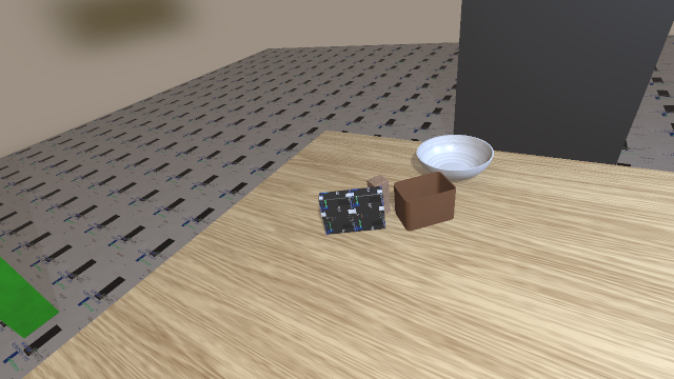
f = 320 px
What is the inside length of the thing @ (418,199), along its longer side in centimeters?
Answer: 9.8
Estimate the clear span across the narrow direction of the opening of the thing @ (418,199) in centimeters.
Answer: 6.7
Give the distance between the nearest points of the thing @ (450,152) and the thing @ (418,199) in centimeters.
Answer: 3.7
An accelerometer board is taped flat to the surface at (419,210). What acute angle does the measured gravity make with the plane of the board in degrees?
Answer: 0
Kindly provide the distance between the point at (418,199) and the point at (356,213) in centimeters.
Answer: 12.0
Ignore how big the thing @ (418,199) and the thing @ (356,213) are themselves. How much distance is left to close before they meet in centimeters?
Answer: 2.9
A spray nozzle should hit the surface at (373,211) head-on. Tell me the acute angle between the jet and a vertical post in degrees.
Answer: 90
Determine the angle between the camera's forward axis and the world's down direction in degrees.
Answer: 55
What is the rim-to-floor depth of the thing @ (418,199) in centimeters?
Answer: 7.0
